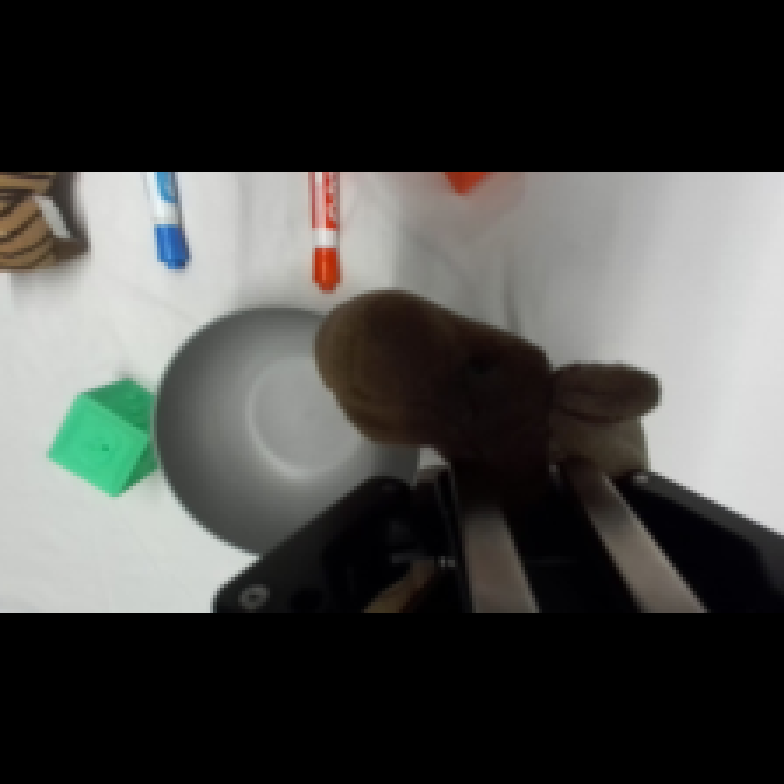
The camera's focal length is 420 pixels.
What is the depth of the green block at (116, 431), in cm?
28.4
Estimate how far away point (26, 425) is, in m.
0.342
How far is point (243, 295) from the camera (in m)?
0.311
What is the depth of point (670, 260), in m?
0.292
